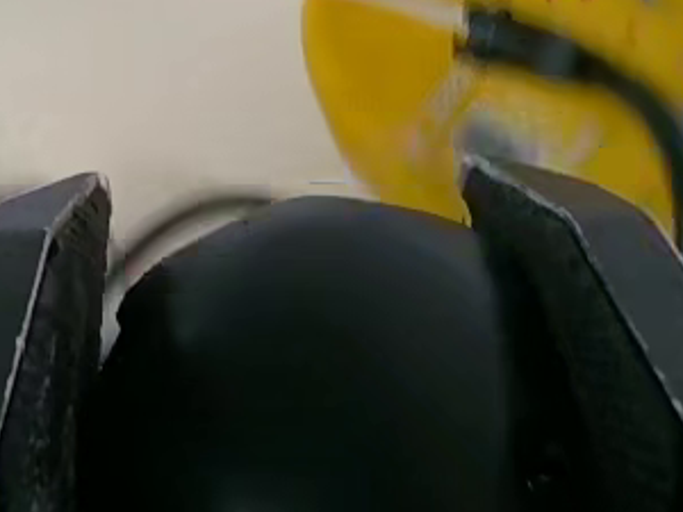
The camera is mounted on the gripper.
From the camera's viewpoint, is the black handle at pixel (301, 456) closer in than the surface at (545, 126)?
Yes.
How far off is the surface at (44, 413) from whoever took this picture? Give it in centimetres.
It's 6.8 cm away.
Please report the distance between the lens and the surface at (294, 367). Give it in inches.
Maybe 3.0 in.
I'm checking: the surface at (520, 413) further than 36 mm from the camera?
Yes.
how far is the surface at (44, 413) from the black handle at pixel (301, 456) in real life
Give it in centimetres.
approx 2.0 cm
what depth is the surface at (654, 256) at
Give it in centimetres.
About 7.4 cm from the camera.
